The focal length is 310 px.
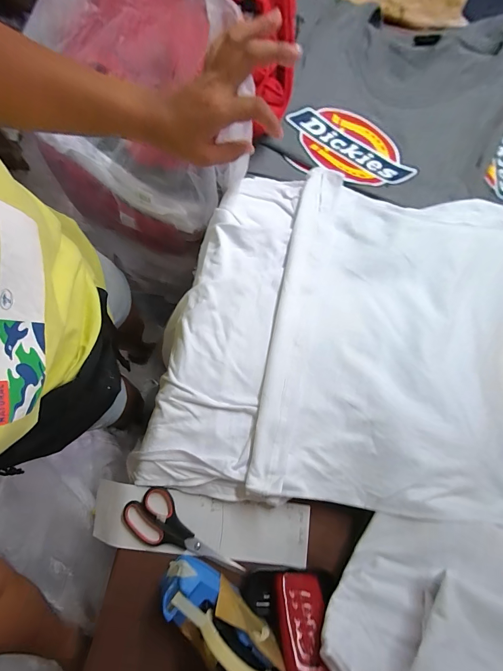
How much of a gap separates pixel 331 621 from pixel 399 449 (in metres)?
0.215

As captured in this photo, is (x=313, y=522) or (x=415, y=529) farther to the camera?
(x=313, y=522)

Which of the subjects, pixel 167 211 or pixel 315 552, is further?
pixel 167 211

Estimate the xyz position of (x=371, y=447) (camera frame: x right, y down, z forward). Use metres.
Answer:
(0.153, 0.151, 0.403)

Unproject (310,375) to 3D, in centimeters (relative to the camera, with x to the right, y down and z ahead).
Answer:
(8.0, 6.2, 44.3)

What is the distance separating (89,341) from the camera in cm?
35.7

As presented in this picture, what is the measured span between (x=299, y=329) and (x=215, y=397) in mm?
157

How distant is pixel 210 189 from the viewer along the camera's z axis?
55.7cm

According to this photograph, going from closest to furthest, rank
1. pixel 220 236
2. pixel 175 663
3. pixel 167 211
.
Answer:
pixel 175 663 < pixel 220 236 < pixel 167 211

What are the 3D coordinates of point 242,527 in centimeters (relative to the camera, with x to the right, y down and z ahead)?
(-1.3, 27.0, 39.5)

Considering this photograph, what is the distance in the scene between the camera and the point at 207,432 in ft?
1.319

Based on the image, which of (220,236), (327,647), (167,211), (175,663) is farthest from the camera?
(167,211)

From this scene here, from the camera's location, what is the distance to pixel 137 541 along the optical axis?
362 millimetres

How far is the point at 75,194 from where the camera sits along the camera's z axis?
0.644 metres

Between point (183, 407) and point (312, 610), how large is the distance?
29.4cm

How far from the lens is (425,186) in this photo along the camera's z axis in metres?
0.595

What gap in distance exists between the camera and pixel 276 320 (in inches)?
18.43

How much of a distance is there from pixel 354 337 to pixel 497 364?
0.644ft

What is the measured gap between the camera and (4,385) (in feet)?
0.672

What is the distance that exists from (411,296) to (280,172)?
293 millimetres

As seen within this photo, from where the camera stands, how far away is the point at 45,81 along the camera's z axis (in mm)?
314

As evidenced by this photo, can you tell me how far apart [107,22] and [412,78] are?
1.742 feet
